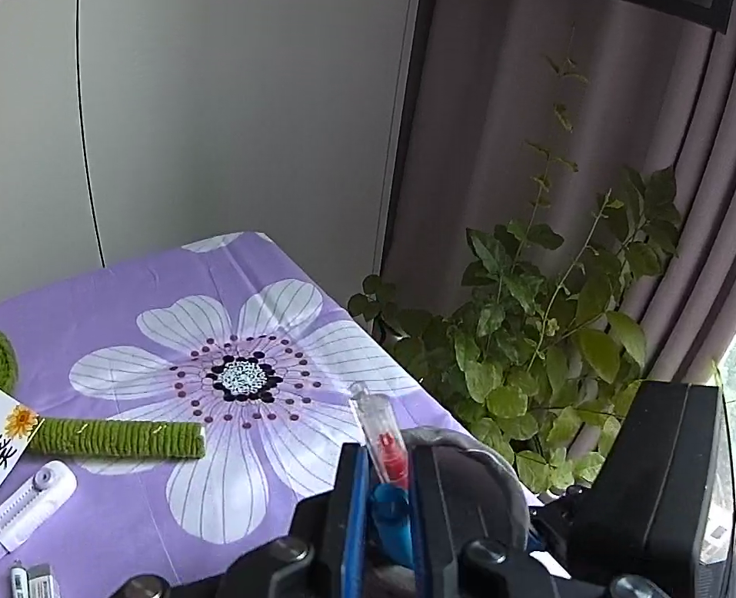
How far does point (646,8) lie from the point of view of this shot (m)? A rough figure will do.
That's 0.46 m.

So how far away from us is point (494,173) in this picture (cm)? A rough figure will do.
75 cm from the camera.

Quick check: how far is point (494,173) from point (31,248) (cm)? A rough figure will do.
That's roughly 72 cm.

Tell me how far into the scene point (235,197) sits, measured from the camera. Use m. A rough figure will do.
0.71 m.

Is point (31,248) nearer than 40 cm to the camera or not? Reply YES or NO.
NO

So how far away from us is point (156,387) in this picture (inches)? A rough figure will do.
Point (156,387) sits about 12 in away.

